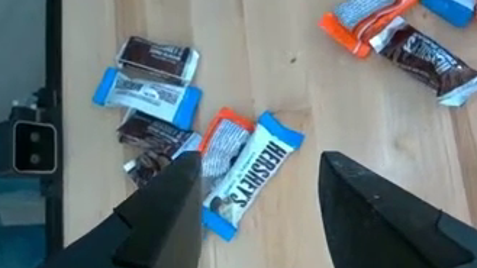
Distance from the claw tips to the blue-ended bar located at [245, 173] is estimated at 8.7 inches.
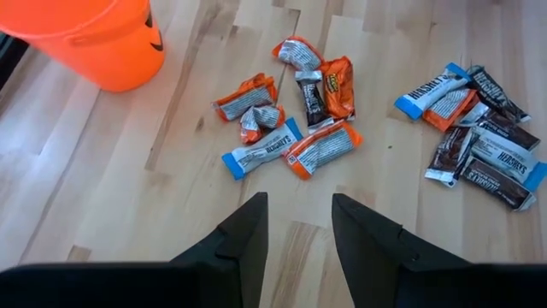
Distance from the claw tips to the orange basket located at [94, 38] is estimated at 10.4 inches.
